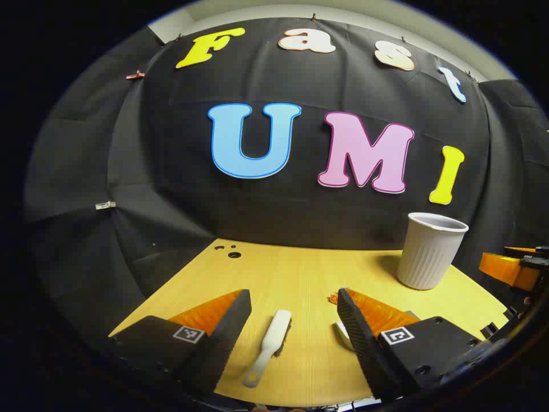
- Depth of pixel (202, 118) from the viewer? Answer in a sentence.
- Seen from the camera, pixel (202, 118) lies at a depth of 603 millimeters.
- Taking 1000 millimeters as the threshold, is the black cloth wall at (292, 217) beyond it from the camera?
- No.
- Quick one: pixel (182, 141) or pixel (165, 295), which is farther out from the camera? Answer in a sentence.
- Of the pair pixel (165, 295) and pixel (182, 141), the one farther out is pixel (182, 141).
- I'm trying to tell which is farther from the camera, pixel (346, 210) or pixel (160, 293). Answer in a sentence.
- Between pixel (346, 210) and pixel (160, 293), the greater distance from the camera belongs to pixel (346, 210).
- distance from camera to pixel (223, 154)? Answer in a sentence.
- Pixel (223, 154) appears at a camera distance of 644 millimeters.
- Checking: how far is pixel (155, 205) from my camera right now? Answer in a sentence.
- Relative to the camera, pixel (155, 205) sits at a depth of 679 millimeters.
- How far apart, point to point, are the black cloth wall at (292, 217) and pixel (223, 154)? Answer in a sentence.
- The distance from the black cloth wall at (292, 217) to pixel (223, 154) is 382 millimeters.
